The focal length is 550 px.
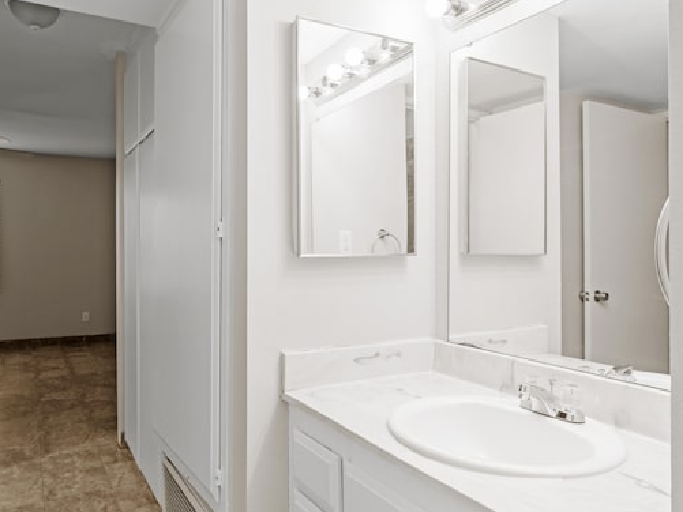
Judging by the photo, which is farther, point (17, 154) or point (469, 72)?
point (17, 154)

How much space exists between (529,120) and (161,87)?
147cm

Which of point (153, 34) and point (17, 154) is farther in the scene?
point (17, 154)

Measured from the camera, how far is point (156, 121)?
2336 millimetres

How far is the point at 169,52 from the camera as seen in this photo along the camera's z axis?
2113mm

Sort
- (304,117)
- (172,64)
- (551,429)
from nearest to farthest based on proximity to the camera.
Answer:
(551,429), (304,117), (172,64)

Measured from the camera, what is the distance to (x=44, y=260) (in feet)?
23.2

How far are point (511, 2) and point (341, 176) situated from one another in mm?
722

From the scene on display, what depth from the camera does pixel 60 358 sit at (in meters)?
6.24

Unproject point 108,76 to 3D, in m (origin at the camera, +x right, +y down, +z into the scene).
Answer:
(-1.73, -1.33, 3.98)

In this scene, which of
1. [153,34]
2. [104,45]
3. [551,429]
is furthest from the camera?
[104,45]

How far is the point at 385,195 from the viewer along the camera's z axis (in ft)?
5.81

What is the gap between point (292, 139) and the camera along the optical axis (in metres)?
1.61

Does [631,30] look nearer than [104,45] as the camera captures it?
Yes

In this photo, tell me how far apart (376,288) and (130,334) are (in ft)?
6.52

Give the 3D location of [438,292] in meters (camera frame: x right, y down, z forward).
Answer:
(0.33, 0.12, 1.90)

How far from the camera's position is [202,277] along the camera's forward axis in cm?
178

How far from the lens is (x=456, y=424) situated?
1461 mm

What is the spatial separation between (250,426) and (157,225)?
115 cm

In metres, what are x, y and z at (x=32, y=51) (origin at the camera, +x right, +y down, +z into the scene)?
(-2.01, -1.33, 3.47)

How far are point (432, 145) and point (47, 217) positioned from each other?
21.9 feet

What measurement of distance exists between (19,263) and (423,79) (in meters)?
6.75

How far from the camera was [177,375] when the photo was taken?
2.04 m
